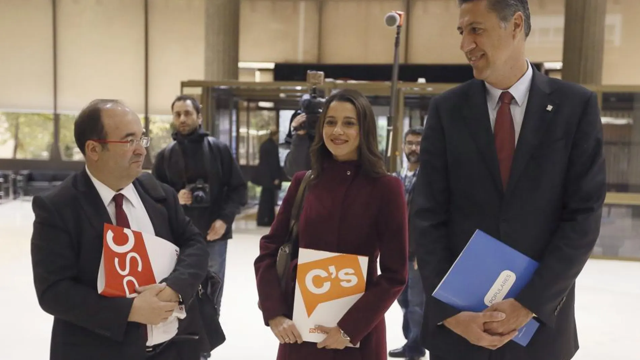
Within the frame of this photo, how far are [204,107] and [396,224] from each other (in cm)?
700

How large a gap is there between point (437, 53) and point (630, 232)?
6.50 meters

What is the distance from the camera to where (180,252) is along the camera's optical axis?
1834mm

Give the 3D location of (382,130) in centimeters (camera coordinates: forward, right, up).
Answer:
(885, 100, 79)

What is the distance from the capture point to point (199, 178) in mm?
3574

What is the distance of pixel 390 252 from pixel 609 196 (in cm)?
654

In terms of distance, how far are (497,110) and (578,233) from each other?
395mm

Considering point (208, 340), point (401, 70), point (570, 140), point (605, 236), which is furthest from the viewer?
point (401, 70)

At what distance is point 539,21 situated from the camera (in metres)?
11.8

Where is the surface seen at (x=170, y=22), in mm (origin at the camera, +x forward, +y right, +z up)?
(12984, -3505, 3691)

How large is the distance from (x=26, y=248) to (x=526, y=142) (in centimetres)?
756

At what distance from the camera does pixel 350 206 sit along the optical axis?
1.95m

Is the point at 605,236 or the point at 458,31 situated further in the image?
the point at 605,236

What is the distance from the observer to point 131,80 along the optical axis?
13133mm

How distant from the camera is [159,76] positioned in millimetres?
13094

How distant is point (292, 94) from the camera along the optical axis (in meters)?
8.91

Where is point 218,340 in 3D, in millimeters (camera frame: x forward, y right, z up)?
(1905, -350, -552)

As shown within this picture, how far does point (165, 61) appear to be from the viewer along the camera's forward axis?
1303cm

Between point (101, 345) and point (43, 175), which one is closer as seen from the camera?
point (101, 345)

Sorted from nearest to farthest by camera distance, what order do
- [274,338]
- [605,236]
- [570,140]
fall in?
1. [570,140]
2. [274,338]
3. [605,236]

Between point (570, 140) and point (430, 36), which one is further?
point (430, 36)

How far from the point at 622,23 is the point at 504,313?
11.5 metres

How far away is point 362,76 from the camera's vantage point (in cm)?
1265
